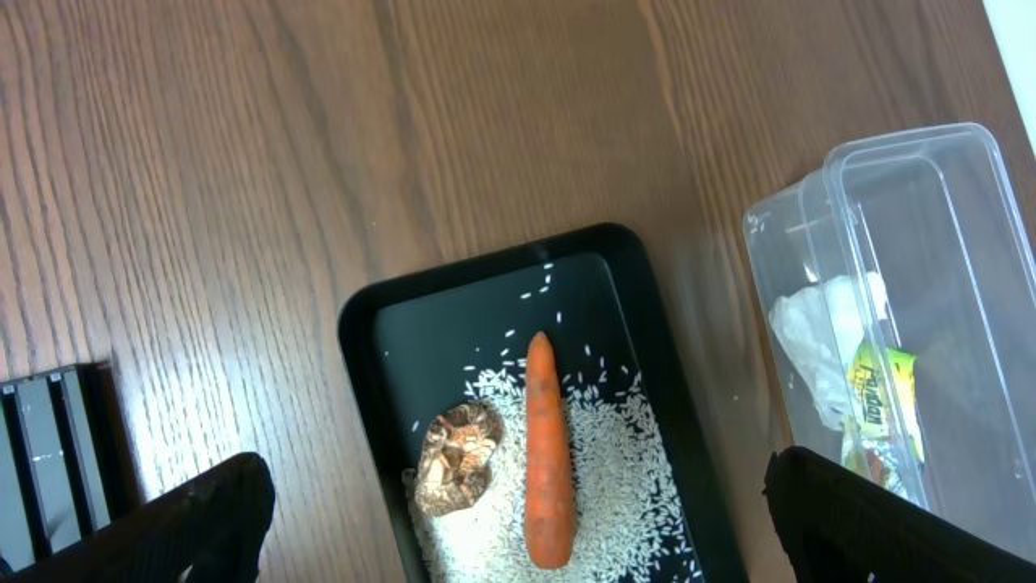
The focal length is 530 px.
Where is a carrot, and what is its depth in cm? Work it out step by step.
Location: (547, 463)
Opposite edges: (526, 450), (568, 450)
Apparent size = 568 − 526 = 42 px
True size ≈ 2.6 cm
Distance = focal length × true size / apparent size = 530 × 2.6 / 42 = 32.8 cm
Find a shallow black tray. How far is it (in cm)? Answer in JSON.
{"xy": [441, 313], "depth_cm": 32.7}
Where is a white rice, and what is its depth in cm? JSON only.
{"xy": [627, 502], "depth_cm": 33.9}
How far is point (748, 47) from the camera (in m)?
0.408
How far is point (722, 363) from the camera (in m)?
0.370
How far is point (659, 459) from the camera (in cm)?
34.8
